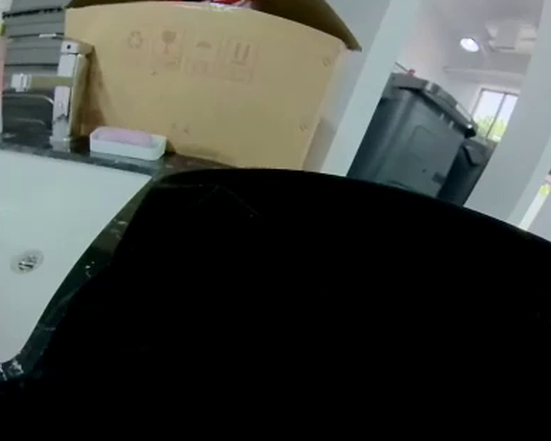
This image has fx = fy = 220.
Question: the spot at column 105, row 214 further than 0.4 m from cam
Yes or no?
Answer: No

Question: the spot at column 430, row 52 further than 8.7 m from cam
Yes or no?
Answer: No

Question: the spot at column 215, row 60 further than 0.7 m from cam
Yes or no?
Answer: No

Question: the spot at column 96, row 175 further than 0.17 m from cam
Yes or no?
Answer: Yes

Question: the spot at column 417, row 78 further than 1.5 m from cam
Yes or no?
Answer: No

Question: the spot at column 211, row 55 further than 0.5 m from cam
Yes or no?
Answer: No

